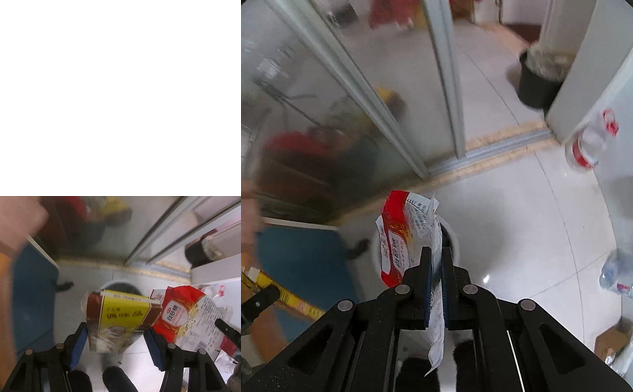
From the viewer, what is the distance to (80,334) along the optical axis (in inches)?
3.43

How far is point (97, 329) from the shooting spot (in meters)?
0.09

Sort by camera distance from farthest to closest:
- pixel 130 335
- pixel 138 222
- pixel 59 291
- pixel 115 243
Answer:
pixel 59 291 > pixel 115 243 > pixel 138 222 > pixel 130 335

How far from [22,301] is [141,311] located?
351mm

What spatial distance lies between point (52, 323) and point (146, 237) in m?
0.66

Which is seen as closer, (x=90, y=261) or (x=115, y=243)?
(x=115, y=243)

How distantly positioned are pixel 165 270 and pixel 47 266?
2.793 ft

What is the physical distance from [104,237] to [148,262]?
440 millimetres

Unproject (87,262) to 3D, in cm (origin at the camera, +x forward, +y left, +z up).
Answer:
(72.5, 22.8, 21.7)

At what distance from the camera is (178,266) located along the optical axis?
93.8cm

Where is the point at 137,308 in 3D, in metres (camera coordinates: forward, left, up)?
(0.076, -0.011, -0.010)

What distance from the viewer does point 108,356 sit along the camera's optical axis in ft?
2.31

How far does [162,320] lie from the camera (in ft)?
0.77

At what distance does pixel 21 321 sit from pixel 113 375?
1.887 feet

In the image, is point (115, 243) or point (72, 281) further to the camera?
point (72, 281)

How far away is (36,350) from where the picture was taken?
0.31 meters

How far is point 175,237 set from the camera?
438mm

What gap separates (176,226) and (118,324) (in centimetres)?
46.1

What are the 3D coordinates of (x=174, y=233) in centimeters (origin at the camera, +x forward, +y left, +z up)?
(40.8, -24.7, 26.8)

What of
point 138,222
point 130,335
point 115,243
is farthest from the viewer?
point 115,243

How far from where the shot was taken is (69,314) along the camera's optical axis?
0.67 m

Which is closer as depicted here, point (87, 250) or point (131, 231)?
point (131, 231)

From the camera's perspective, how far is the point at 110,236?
0.46 meters
